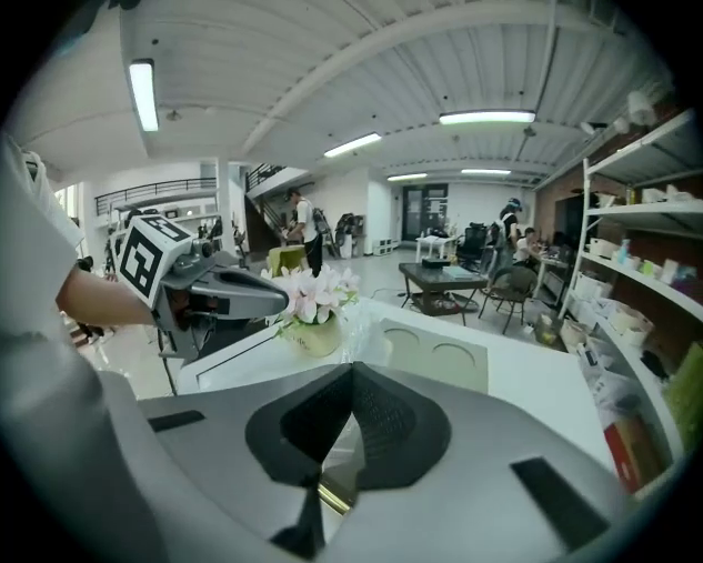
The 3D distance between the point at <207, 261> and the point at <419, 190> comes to 21.2 feet.
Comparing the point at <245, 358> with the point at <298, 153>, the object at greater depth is the point at <298, 153>.
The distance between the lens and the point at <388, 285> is 9.4 feet.
